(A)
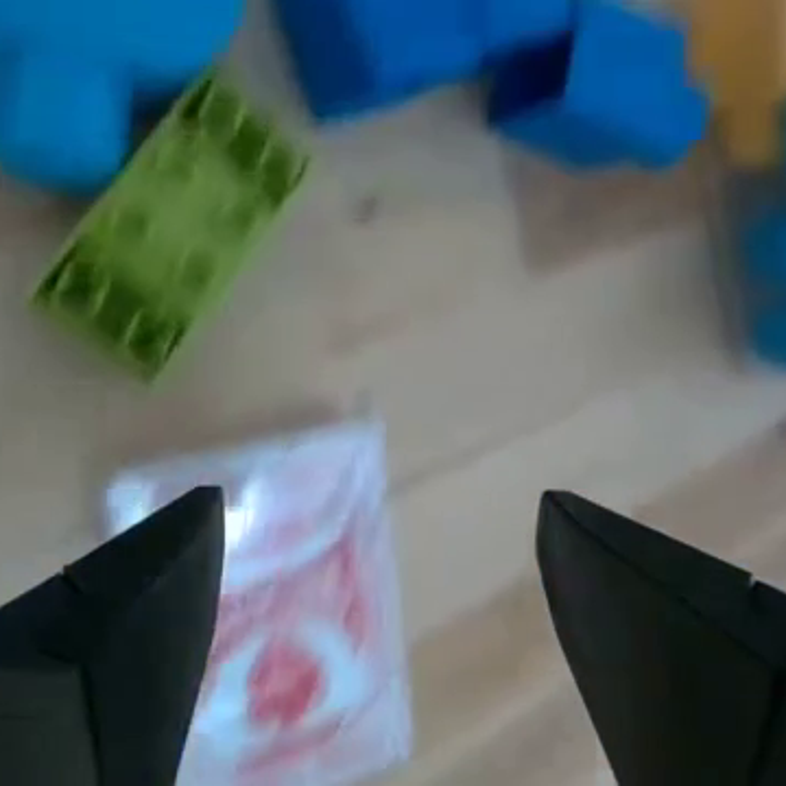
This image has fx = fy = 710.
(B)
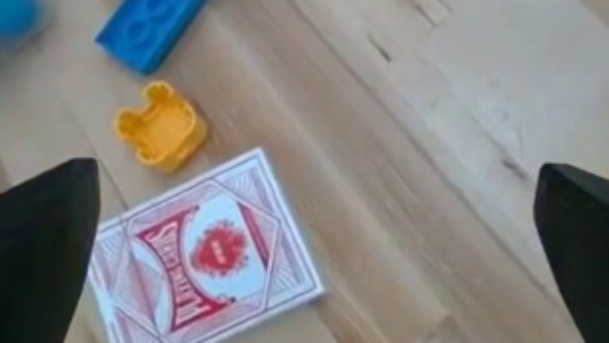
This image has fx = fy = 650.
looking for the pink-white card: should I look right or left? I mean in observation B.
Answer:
left
